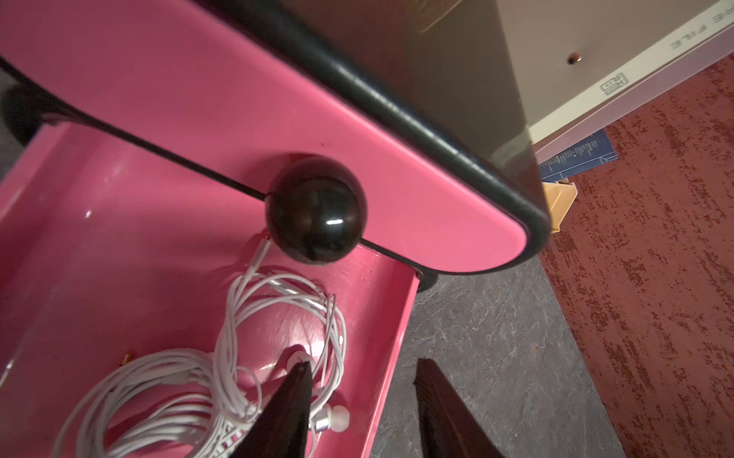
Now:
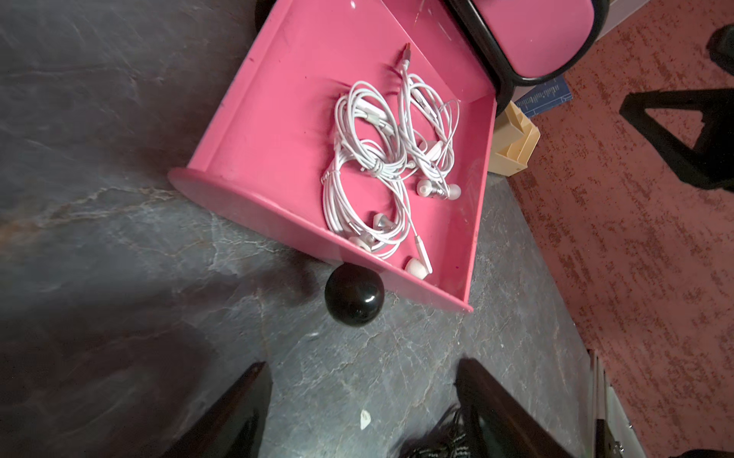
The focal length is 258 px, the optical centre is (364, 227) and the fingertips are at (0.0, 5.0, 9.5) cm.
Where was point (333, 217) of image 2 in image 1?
out of view
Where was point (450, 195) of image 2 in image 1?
[335, 426]
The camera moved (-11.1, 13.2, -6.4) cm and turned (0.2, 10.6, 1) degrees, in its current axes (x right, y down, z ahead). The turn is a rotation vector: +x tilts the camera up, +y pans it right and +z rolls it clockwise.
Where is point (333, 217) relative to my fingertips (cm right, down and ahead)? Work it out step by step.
Same point in image 1: out of view, so can't triangulate
Depth ~ 14.2 cm
Right of the camera = (x - centre x) * depth / focal length = (333 - 364) * 14.2 / 258 = -1.7 cm
Down from the camera = (y - centre y) * depth / focal length = (217 - 227) * 14.2 / 258 = -0.6 cm
From the fingertips = (right, down, depth) - fingertips = (-1.7, -0.6, 14.2) - (0.0, 5.0, 9.5) = (-1.7, -5.6, 4.7) cm
Between the fingers? no
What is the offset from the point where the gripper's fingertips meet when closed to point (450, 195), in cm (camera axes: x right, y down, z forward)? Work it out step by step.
Same point in image 1: (335, 426)
Lens distortion: small
Corrected for the turn = (335, 426) rotated by (-0.2, -10.6, -1) degrees = (289, 436)
Disparity in y = 436 - 195 = 241 px
Pixels from centre = 436 - 227 = 209 px
Depth = (focal length * move down - pixels from centre * move ahead) / disparity = (258 * 13.2 - 209 * (-6.4)) / 241 = (3405.6 - (-1337.6)) / 241 = 4743.2 / 241 = 19.7 cm
Right of the camera = (x - centre x) * depth / focal length = (450 - 364) * 19.7 / 258 = 6.6 cm
Down from the camera = (y - centre y) * depth / focal length = (195 - 227) * 19.7 / 258 = -2.4 cm
From the fingertips = (right, down, depth) - fingertips = (6.6, -2.4, 19.7) - (0.0, 5.0, 9.5) = (6.6, -7.4, 10.2) cm
Between the fingers? no
